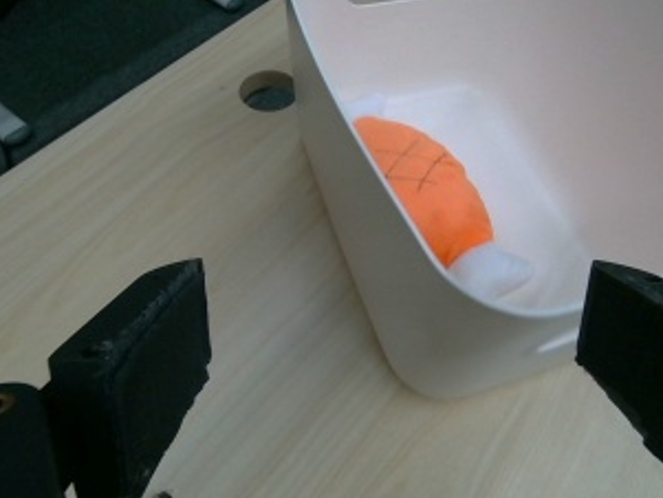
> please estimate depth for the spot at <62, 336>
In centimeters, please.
I'd estimate 29.5 centimeters.
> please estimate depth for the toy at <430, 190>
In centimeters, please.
I'd estimate 29.0 centimeters.
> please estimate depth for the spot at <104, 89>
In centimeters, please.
I'd estimate 135.8 centimeters.
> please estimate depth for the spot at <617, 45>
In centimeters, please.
I'd estimate 27.6 centimeters.
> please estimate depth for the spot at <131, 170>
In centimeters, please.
I'd estimate 35.8 centimeters.
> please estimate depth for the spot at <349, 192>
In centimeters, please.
I'd estimate 23.2 centimeters.
